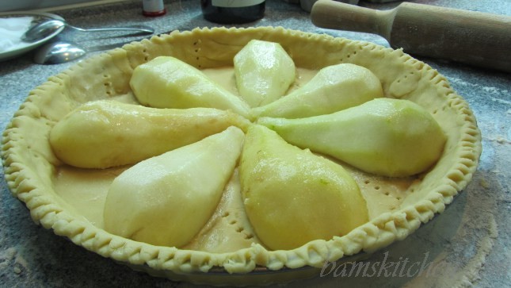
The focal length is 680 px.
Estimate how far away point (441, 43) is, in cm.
54.3
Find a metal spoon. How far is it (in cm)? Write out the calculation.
Pixel: (58, 24)
Edge pixels: (21, 36), (153, 28)
Apparent size = √((153 - 21)² + (36 - 28)²) = 132 px
Physical size ≈ 11.1 cm
Distance from the camera = focal length × physical size / apparent size = 680 × 11.1 / 132 = 57.2 cm
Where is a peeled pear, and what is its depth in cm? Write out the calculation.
Pixel: (131, 132)
Edge pixels: (50, 141), (245, 119)
Apparent size = √((245 - 50)² + (141 - 119)²) = 196 px
Physical size ≈ 12.2 cm
Distance from the camera = focal length × physical size / apparent size = 680 × 12.2 / 196 = 42.3 cm
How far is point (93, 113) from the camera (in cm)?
42.3
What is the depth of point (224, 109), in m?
0.458
